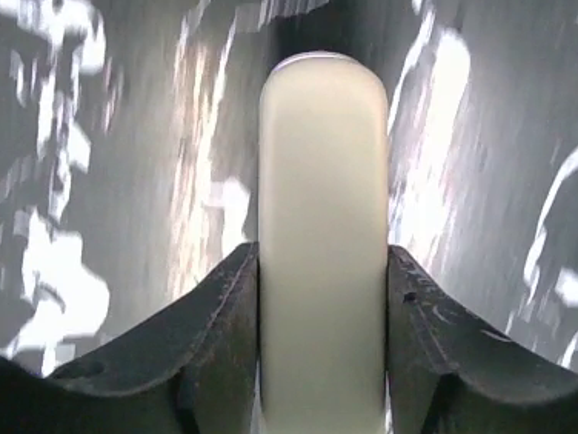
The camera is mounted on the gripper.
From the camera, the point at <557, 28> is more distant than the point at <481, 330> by 6.5 cm.
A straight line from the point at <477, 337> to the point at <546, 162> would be 10.0 cm long.
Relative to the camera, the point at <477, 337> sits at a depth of 8.5 cm.
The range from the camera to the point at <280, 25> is 15.7 cm.
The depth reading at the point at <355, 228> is 12.5 cm.
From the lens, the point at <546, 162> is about 16.7 cm away.
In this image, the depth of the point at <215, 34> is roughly 15.9 cm.
